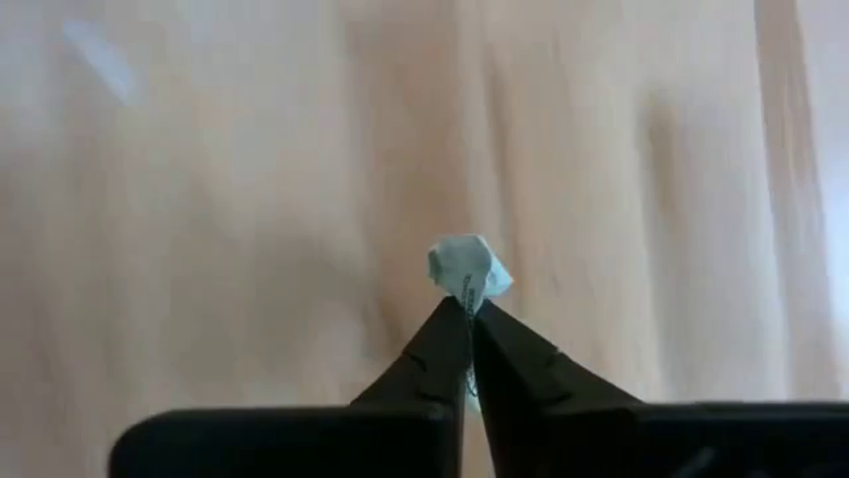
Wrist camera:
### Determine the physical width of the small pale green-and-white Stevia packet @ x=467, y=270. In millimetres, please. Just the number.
22

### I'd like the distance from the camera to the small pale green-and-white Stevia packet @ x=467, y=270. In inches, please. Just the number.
4.6

